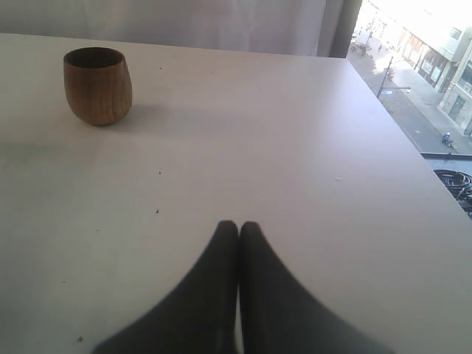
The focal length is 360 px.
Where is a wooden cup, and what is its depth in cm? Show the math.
Pixel: (97, 80)
Opposite edges: (96, 47), (100, 125)
Apparent size = √((100 − 96)² + (125 − 47)²) = 78 px
Real size ≈ 9.7 cm
Depth = focal length × real size ÷ apparent size = 360 × 9.7 ÷ 78 = 44.8 cm
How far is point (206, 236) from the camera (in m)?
0.329
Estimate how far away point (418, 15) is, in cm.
214.0
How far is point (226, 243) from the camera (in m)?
0.100
